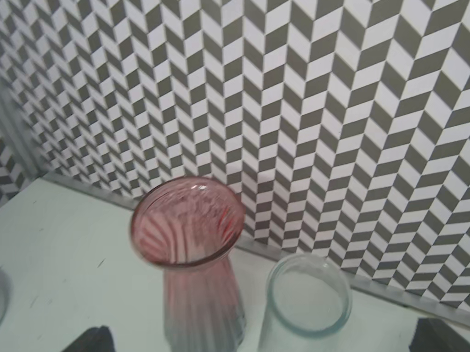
1. Am I to the right of the vase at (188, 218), meaning I should slide left?
Options: No | Yes
Yes
2. What's the z-distance of the vase from the camera?
Options: 14 cm | 29 cm
29 cm
